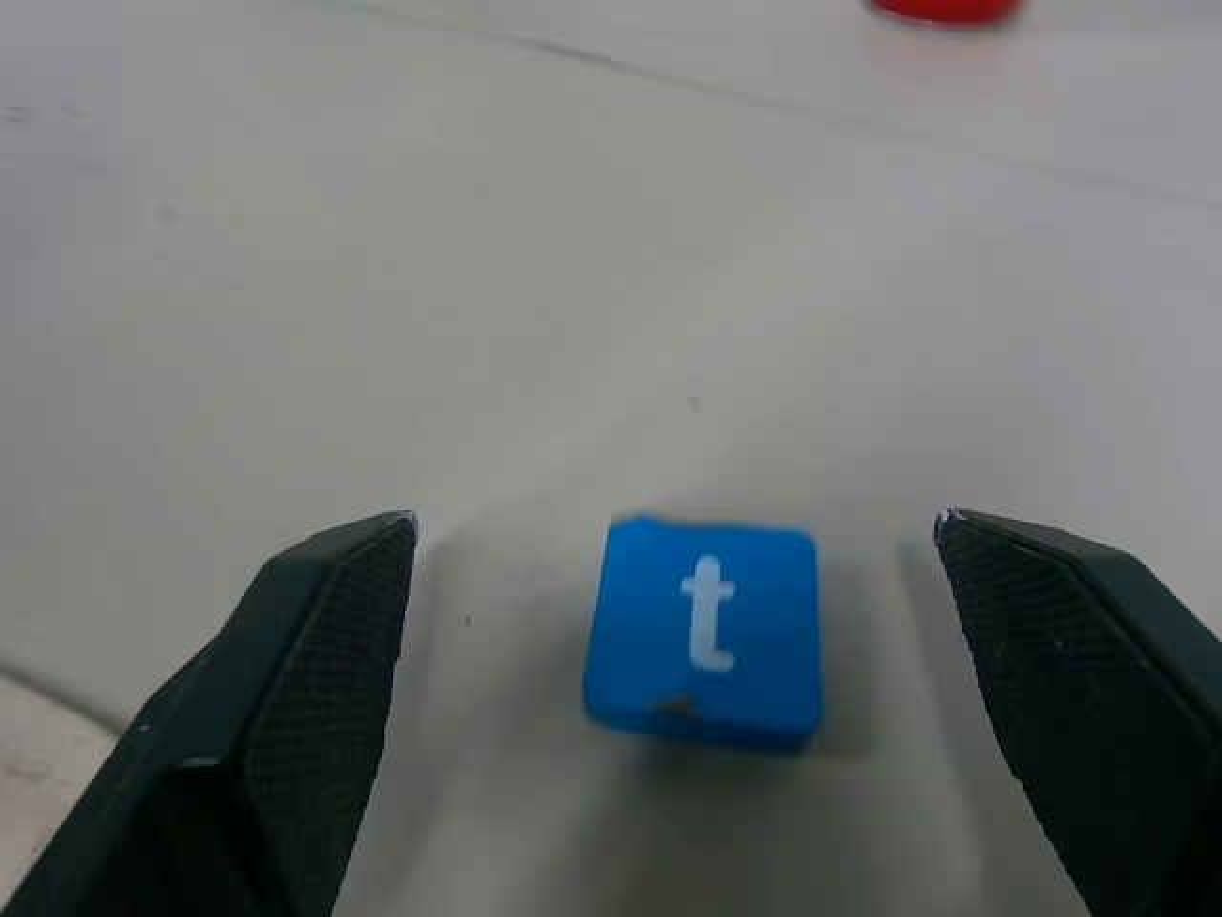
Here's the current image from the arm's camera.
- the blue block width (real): 30 millimetres
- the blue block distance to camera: 102 millimetres
